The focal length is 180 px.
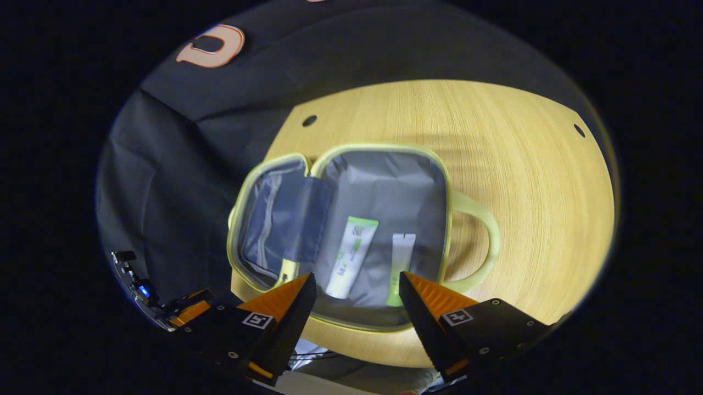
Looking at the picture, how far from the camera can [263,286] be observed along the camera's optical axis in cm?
24.8

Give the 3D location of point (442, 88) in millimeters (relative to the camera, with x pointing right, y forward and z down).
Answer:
(227, 309, -322)

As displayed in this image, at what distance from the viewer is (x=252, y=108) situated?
483 millimetres

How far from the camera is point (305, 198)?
0.276 metres

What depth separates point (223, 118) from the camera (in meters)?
0.451

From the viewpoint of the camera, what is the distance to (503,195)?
207mm

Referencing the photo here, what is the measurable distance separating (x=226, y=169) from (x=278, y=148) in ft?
1.352

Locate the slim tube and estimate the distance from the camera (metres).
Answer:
(400, 264), 0.238 metres

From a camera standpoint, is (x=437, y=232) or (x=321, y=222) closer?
(x=437, y=232)

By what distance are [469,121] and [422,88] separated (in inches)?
6.76

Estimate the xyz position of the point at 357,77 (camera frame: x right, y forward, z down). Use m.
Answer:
(0.016, 0.379, -0.397)

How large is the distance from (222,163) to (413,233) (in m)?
0.876

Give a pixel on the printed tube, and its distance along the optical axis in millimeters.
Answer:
(351, 254), 271 millimeters

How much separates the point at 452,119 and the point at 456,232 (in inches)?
10.08

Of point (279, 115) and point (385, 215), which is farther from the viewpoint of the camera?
point (279, 115)

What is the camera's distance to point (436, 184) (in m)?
0.241

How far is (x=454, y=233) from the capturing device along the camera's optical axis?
0.757ft

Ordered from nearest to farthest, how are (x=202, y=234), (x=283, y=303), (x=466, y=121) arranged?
(x=283, y=303)
(x=466, y=121)
(x=202, y=234)

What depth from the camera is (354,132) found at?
1.272 feet
